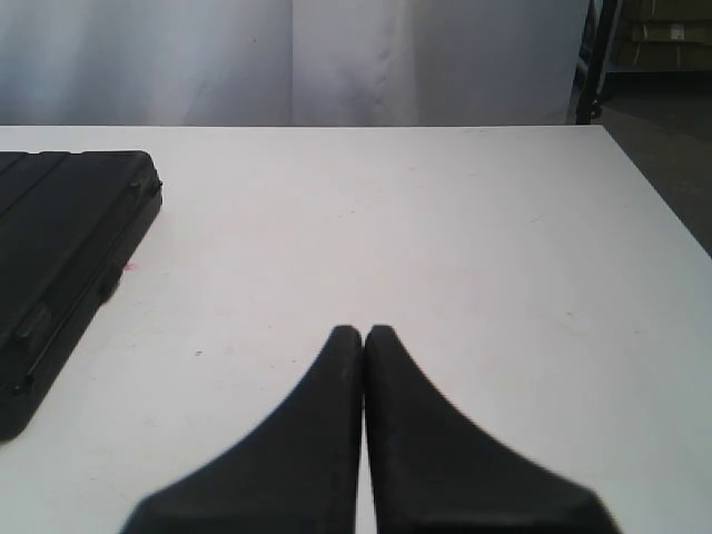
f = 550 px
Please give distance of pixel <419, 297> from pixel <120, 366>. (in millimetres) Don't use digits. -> two hundred ten millimetres
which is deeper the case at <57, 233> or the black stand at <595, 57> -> the black stand
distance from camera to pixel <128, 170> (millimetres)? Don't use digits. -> four hundred sixty-one millimetres
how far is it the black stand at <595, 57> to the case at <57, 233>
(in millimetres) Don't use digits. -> seven hundred seventy millimetres
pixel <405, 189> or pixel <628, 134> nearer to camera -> pixel <405, 189>
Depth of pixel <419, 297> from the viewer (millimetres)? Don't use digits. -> four hundred eight millimetres
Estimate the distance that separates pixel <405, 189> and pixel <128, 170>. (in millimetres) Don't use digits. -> two hundred fifty-three millimetres
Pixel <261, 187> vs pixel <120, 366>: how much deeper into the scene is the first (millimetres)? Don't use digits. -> one hundred ninety-four millimetres
